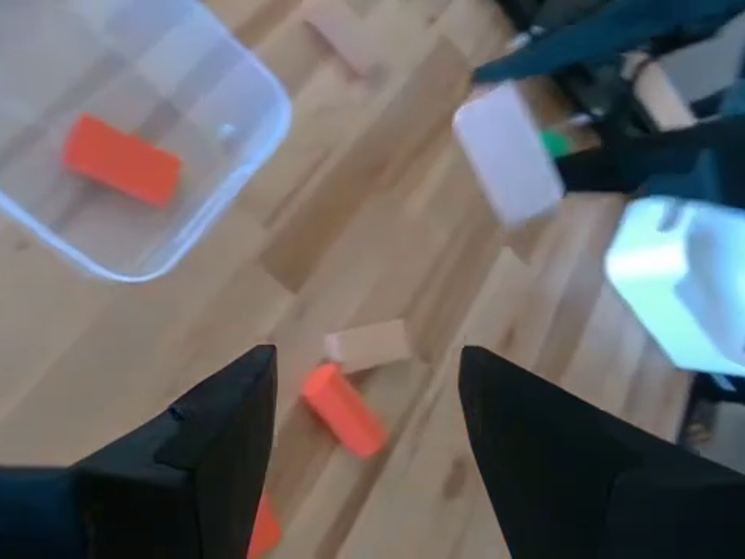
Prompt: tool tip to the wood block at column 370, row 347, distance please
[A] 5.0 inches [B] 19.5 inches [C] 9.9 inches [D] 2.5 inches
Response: C

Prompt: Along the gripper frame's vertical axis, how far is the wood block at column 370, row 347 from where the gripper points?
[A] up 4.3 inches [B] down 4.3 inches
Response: B

